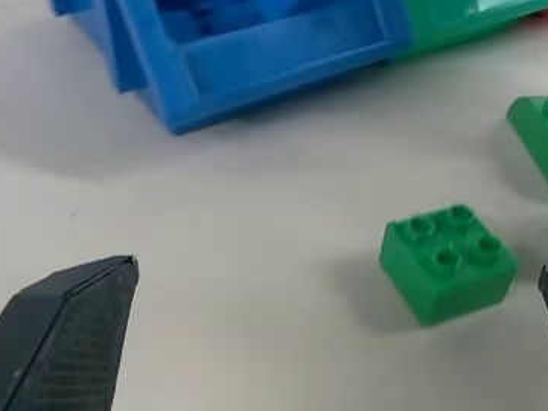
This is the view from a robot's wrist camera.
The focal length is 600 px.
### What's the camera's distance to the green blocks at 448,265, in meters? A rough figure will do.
0.19

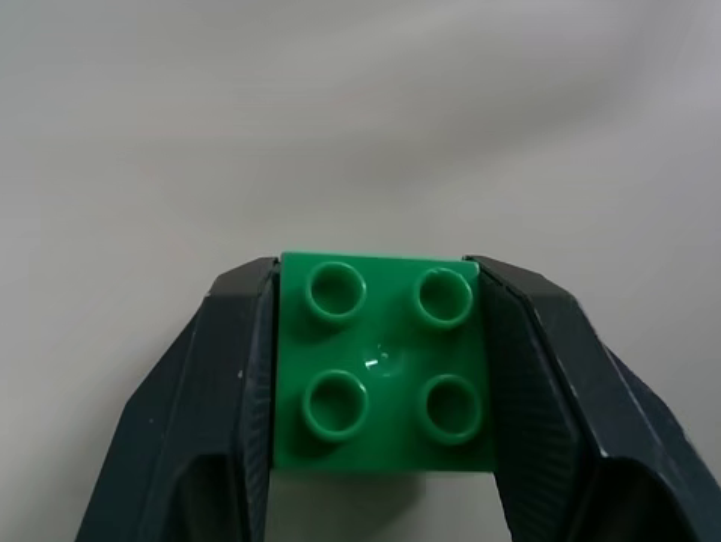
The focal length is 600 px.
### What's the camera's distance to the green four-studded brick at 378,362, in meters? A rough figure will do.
0.09

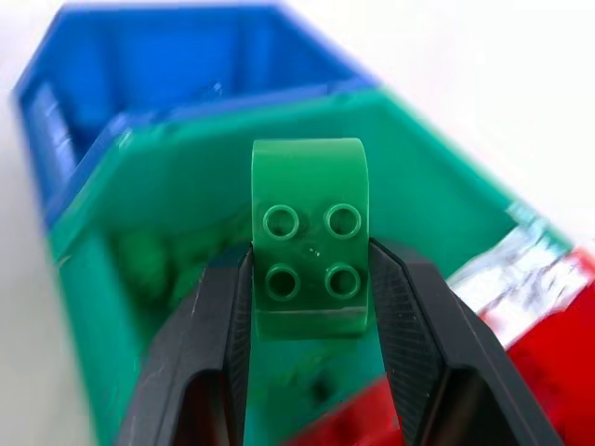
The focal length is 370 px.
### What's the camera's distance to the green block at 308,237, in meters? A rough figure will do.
0.09

